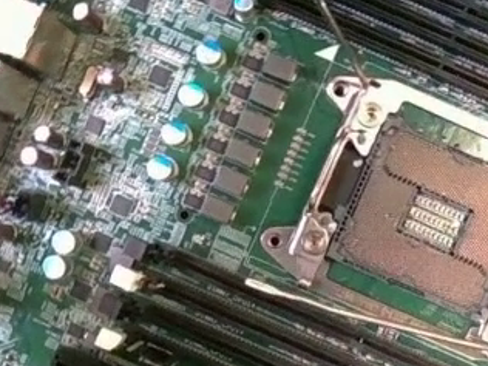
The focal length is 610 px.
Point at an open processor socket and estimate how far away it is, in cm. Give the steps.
Location: (431, 212)
Opposite edges: (402, 285), (466, 154)
Apparent size = √((466 − 402)² + (285 − 154)²) = 146 px
True size ≈ 4.9 cm
Distance from the camera = focal length × true size ÷ apparent size = 610 × 4.9 ÷ 146 = 20.5 cm
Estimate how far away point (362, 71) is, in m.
0.194
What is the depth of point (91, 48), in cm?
21.0
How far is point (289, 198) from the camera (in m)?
0.210
